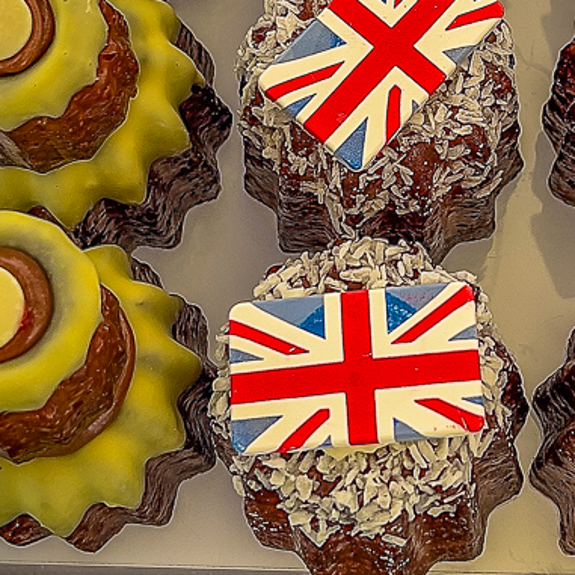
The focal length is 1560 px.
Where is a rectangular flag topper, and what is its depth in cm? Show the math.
Pixel: (353, 370)
Endpoints: (230, 382), (477, 355)
Size in pixels = sqrt((477 - 230)^2 + (382 - 355)^2) = 248 px
Actual size ≈ 4.5 cm
Distance = focal length * actual size / size in pixels = 1560 * 4.5 / 248 = 28.3 cm
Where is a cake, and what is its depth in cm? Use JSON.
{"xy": [52, 381], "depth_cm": 25.8}
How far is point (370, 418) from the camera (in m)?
0.277
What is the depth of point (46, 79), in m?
0.273
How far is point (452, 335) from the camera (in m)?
0.280
